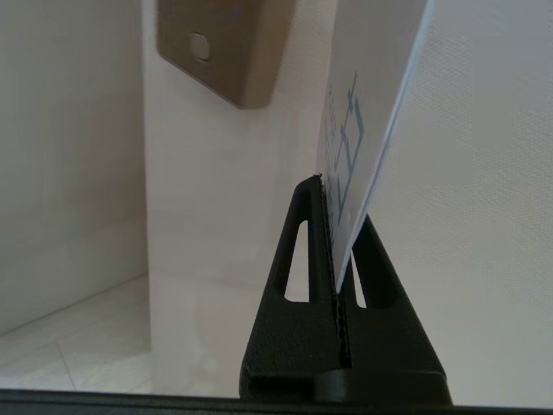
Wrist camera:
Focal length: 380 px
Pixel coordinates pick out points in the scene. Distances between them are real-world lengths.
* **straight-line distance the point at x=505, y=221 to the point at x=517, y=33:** 0.075 m
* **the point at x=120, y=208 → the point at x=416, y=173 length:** 0.747 m
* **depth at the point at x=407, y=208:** 0.187 m
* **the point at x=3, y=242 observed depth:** 0.693 m
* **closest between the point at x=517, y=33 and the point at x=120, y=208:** The point at x=517, y=33
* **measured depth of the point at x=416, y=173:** 0.177 m
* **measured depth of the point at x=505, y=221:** 0.159 m
